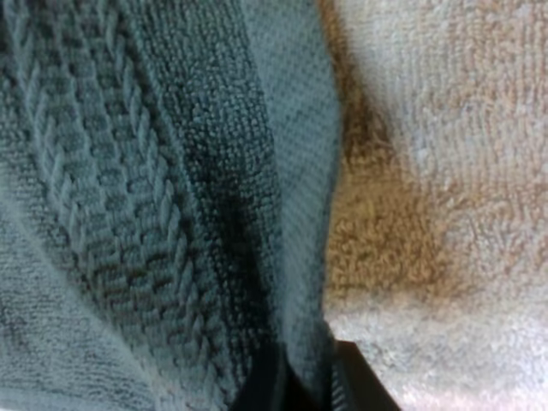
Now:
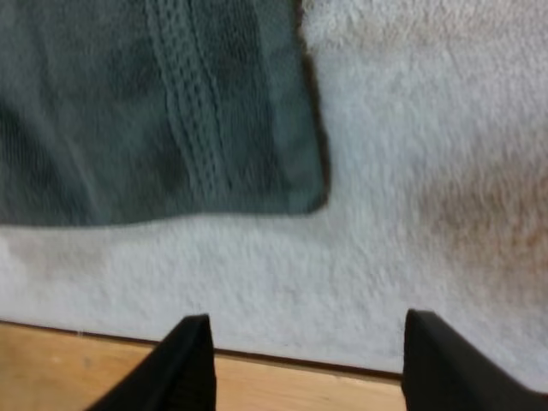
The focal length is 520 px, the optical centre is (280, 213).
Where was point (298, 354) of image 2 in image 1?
out of view
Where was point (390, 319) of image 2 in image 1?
out of view
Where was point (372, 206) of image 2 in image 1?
out of view
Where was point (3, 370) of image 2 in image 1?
out of view
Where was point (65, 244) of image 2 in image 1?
out of view
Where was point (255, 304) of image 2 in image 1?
out of view
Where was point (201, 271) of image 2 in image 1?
out of view
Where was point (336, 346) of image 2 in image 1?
out of view
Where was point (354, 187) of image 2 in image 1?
out of view
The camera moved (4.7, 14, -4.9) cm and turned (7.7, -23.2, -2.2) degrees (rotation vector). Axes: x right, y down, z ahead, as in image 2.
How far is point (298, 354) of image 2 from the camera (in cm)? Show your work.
Same point in image 1: out of view, so can't triangulate
Depth ~ 26.6 cm
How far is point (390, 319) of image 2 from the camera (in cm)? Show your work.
Same point in image 1: out of view, so can't triangulate
Depth ~ 23.4 cm
